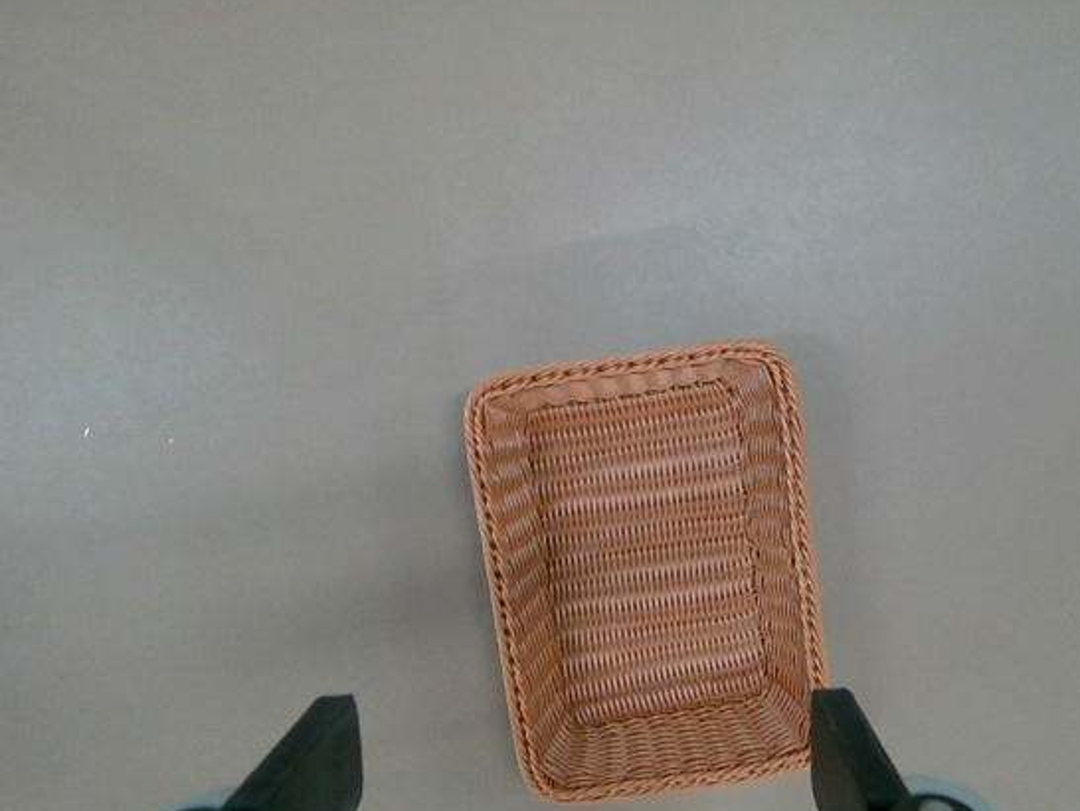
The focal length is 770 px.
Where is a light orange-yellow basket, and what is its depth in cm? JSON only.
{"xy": [639, 477], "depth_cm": 61.9}
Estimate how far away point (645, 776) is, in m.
0.60
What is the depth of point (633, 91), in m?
0.58
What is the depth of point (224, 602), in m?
0.63
